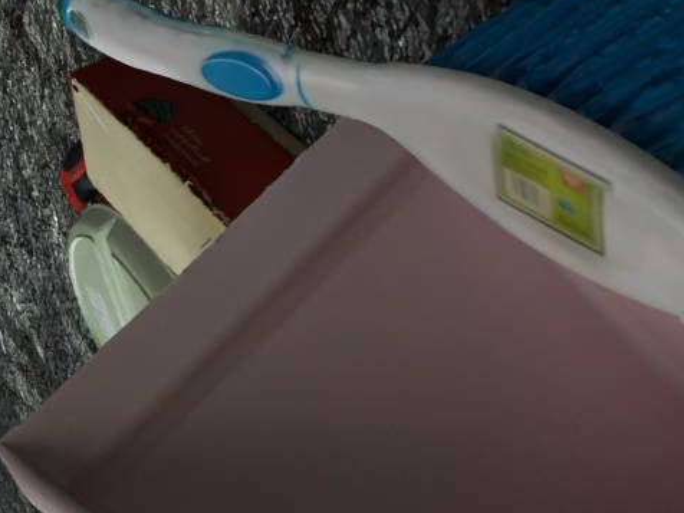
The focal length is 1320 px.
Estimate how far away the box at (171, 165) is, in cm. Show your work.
Edges: (73, 70), (229, 225)
Real size ≈ 11.4 cm
Size in the image = sqrt((229 - 73)^2 + (225 - 70)^2) = 220 px
Distance = focal length * real size / size in the image = 1320 * 11.4 / 220 = 68.4 cm
